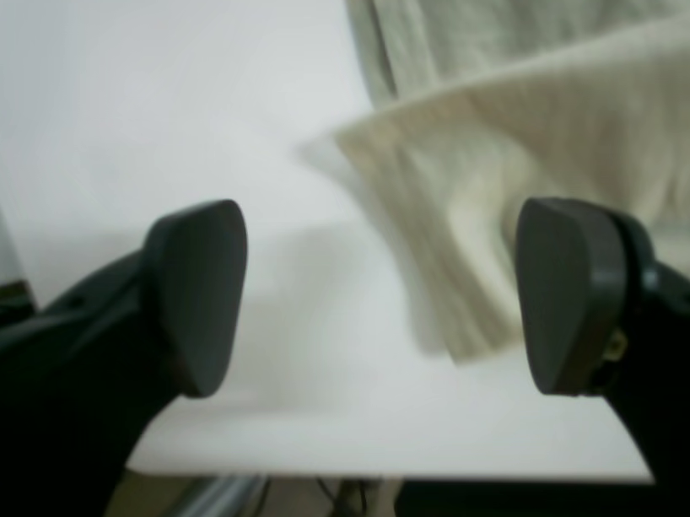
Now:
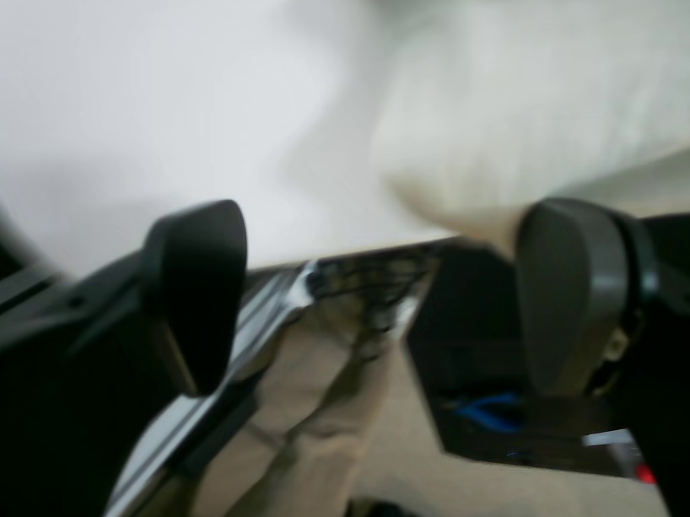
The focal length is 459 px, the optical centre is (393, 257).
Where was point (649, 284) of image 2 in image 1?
on the gripper
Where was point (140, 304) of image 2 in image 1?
on the gripper
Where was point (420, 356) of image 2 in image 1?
out of view
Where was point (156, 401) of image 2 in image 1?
on the gripper
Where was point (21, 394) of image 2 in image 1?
on the gripper
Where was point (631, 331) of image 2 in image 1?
on the gripper
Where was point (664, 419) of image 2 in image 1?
on the gripper
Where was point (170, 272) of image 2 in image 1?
on the gripper
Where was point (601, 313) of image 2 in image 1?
on the gripper
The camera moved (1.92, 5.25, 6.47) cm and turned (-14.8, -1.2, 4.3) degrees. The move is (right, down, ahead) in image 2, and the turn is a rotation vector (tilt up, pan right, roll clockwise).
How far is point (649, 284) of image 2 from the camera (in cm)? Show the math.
Same point in image 1: it moves with the camera, so can't triangulate
Estimated depth: about 7.1 cm
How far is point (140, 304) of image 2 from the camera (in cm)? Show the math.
Same point in image 1: it moves with the camera, so can't triangulate
Estimated depth: about 7.6 cm
